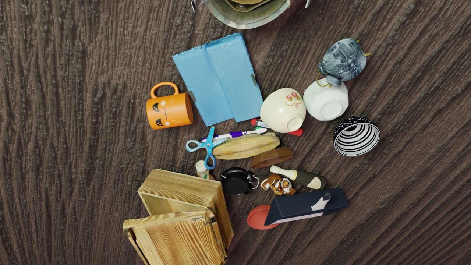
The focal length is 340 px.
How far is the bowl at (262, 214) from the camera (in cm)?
117.7
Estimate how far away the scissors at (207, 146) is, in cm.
93.6
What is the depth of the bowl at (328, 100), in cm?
85.4
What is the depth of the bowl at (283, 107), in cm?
84.6
